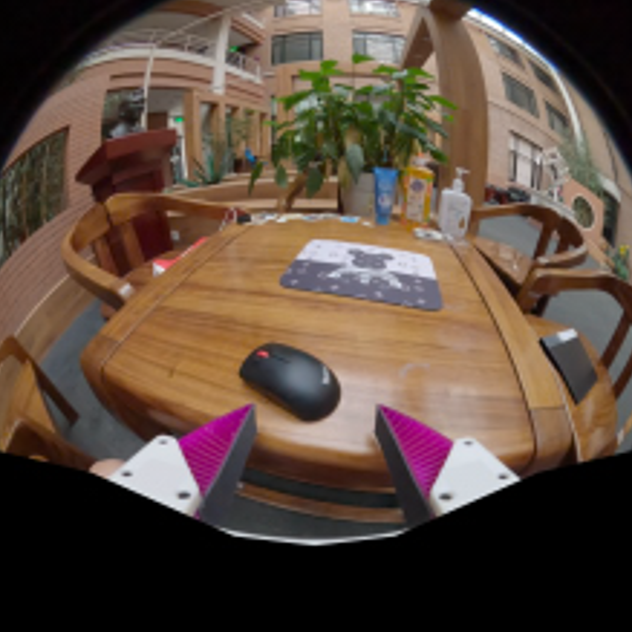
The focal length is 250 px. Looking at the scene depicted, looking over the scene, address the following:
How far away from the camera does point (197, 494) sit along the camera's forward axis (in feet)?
0.21

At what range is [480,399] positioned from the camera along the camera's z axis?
0.21 meters

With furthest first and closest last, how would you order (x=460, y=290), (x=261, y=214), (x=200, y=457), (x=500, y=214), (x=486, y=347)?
1. (x=500, y=214)
2. (x=261, y=214)
3. (x=460, y=290)
4. (x=486, y=347)
5. (x=200, y=457)

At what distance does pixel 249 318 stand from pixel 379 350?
0.17 meters

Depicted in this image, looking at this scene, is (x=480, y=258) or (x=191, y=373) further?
(x=480, y=258)

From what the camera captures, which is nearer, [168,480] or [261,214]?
[168,480]

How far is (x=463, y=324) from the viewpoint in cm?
31.0

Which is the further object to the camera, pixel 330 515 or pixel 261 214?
pixel 261 214

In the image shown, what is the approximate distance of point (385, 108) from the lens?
30.27 inches

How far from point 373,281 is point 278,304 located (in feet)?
0.51

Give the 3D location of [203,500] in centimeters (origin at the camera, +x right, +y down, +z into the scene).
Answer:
(-4.0, 6.5, 6.3)

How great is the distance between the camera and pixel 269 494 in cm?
49.7

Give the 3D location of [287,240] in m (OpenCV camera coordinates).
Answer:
(-0.064, -0.166, 0.539)

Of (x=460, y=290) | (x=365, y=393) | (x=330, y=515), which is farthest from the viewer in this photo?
(x=330, y=515)

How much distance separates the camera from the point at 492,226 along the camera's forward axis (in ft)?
10.05

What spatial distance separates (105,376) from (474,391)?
45.0 cm

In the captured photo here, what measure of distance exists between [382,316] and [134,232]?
1.11 m

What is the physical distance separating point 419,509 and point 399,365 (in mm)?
201

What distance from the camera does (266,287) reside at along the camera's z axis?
15.13 inches

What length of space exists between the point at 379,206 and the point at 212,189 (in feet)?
6.95

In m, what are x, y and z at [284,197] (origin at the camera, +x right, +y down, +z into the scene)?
(-0.138, -0.518, 1.015)

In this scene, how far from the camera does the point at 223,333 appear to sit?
30.0 centimetres

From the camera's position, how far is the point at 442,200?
1.909 feet
